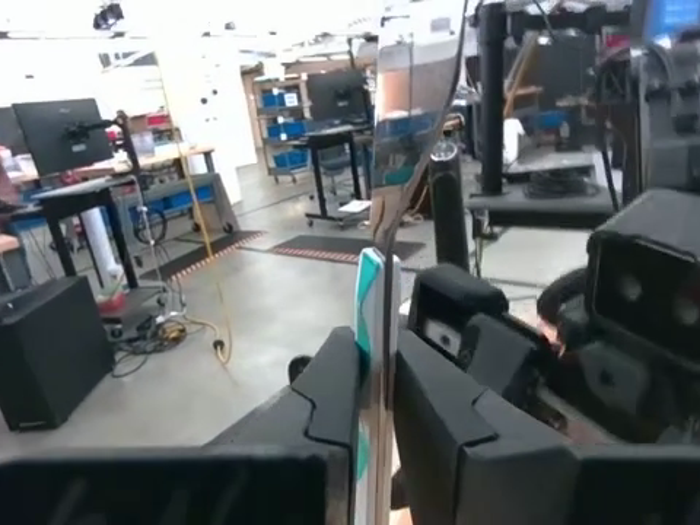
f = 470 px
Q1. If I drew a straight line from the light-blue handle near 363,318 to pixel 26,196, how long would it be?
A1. 3.80 m.

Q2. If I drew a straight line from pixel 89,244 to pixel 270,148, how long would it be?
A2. 3.35 m.

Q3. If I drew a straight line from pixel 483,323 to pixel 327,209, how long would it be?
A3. 5.22 m.

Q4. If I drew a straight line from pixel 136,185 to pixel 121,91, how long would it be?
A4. 2.61 m.

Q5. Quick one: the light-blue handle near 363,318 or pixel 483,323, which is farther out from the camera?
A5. Pixel 483,323.

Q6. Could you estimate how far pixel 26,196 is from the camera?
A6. 3.14 m.

